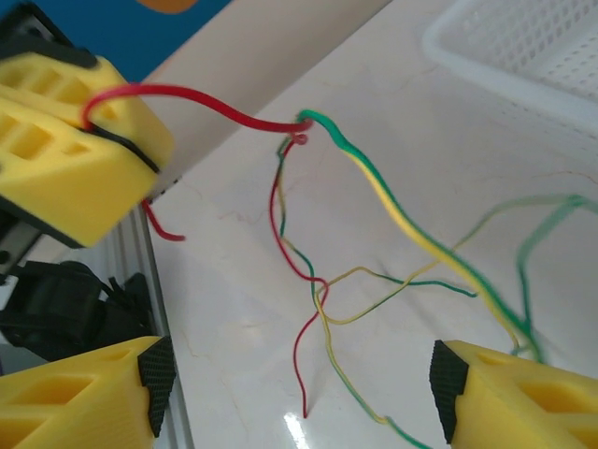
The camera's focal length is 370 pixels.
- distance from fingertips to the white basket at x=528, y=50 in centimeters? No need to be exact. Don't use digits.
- Thirty-nine centimetres
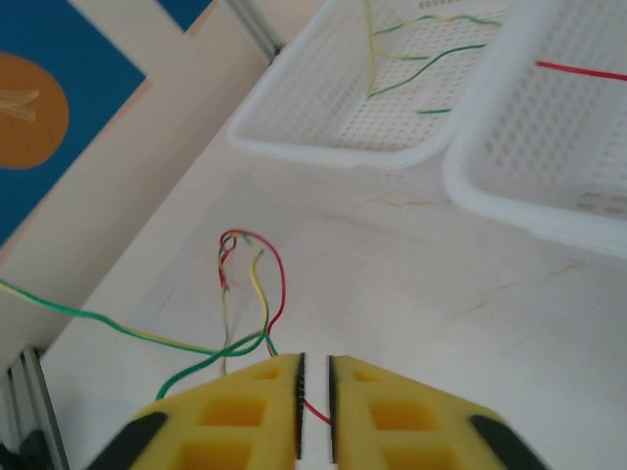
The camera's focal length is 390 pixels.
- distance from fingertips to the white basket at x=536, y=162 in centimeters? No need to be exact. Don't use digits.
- Twenty-four centimetres
